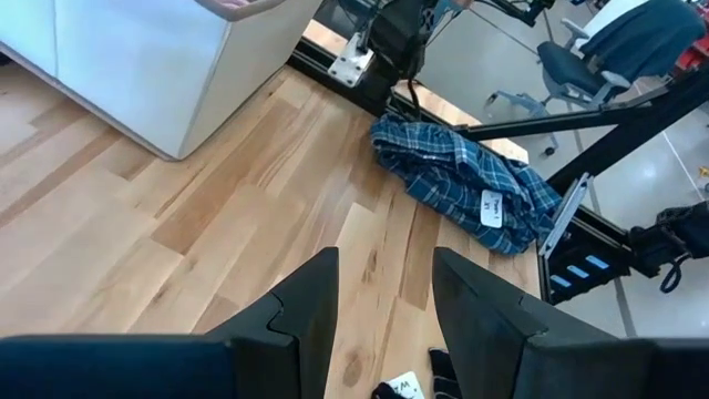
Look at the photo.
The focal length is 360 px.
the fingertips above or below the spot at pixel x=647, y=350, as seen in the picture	above
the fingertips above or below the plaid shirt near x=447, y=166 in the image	below
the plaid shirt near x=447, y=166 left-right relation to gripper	right
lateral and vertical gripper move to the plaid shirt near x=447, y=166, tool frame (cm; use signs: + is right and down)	[11.5, 6.9]
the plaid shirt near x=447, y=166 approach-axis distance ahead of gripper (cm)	39.5
